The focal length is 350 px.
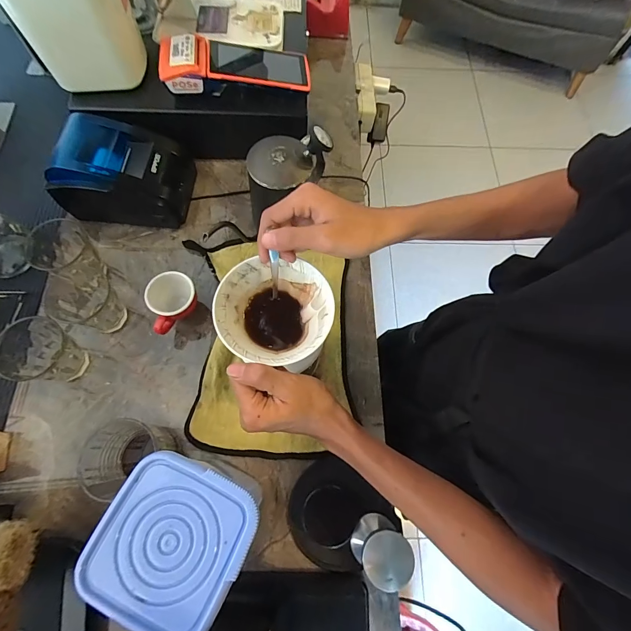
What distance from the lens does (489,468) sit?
30.7 centimetres

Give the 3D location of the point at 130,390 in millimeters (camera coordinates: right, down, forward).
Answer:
(-253, 103, 476)

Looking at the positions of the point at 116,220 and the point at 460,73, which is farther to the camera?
the point at 460,73

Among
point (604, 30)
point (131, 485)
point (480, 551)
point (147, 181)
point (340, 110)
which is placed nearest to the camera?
point (131, 485)

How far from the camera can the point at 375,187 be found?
1.38 m

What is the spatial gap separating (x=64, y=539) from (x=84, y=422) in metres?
0.13

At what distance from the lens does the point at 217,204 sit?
23.13 inches

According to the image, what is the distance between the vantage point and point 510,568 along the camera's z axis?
291 mm

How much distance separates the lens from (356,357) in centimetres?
50.5

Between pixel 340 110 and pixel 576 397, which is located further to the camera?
pixel 340 110

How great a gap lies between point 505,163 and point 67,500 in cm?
229.4

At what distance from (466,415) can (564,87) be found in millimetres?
2614

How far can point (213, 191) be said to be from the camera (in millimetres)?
593

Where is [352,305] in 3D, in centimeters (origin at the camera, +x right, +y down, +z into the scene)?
(5.7, -1.5, 53.9)

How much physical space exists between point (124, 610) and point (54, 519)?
0.842 ft

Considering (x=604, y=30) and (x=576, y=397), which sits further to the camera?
(x=604, y=30)

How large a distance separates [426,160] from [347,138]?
4.676ft

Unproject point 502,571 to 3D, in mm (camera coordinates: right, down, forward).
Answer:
(158, 216, 293)

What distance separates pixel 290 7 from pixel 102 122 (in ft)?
1.29

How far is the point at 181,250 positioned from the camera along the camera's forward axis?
0.56 meters

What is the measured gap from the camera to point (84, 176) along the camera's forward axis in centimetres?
48.5

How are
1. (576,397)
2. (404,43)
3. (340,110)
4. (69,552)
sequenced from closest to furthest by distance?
(576,397) → (69,552) → (340,110) → (404,43)

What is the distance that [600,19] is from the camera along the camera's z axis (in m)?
1.70
